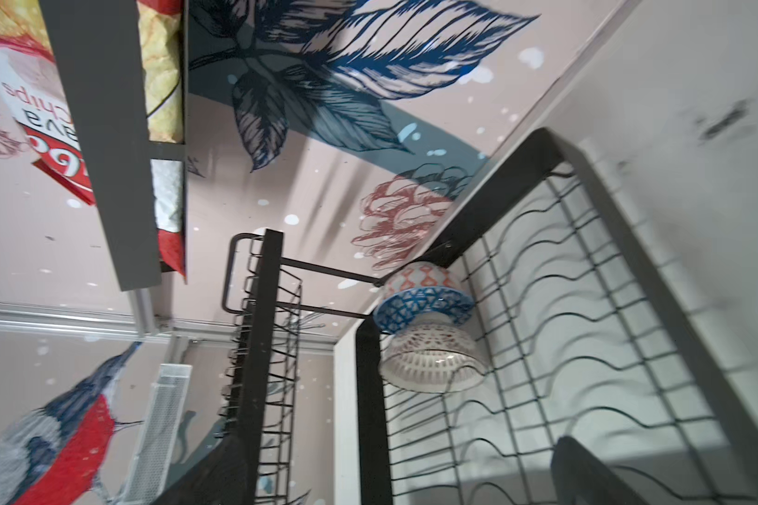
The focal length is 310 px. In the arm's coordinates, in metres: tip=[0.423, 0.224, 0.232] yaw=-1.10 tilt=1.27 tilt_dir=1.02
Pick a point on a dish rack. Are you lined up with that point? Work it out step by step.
Dish rack: pixel (603, 446)
Where the gripper would land, going straight down: (681, 447)
Offset right in the picture ≈ -0.047 m
Offset up in the picture ≈ 0.000 m
Picture right, in the arm's axes = (cos(yaw), sin(yaw)) = (cos(-1.10), sin(-1.10)) = (0.454, -0.891)
Picture up, in the arm's axes = (-sin(yaw), cos(yaw)) = (0.891, 0.454)
Move = offset right × picture right + offset up × picture up = -0.047 × (0.454, -0.891) + 0.000 × (0.891, 0.454) = (-0.021, 0.042) m
Goal = tip + move = (0.423, 0.224) + (-0.021, 0.042) = (0.402, 0.266) m
Distance to move = √((-0.021)² + 0.042²) = 0.047 m
Lined up (within 0.02 m)? 0.047 ≥ 0.02, so no
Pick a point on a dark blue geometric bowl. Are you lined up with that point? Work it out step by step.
Dark blue geometric bowl: pixel (414, 302)
Where the gripper would land, going straight down: (681, 447)
Offset right in the picture ≈ -0.162 m
Offset up in the picture ≈ 0.130 m
Picture right, in the arm's axes = (cos(yaw), sin(yaw)) = (cos(-1.10), sin(-1.10)) = (0.454, -0.891)
Picture up, in the arm's axes = (-sin(yaw), cos(yaw)) = (0.891, 0.454)
Move = offset right × picture right + offset up × picture up = -0.162 × (0.454, -0.891) + 0.130 × (0.891, 0.454) = (0.042, 0.203) m
Goal = tip + move = (0.423, 0.224) + (0.042, 0.203) = (0.465, 0.427) m
Distance to move = √(0.042² + 0.203²) = 0.207 m
Lined up (within 0.02 m)? 0.207 ≥ 0.02, so no
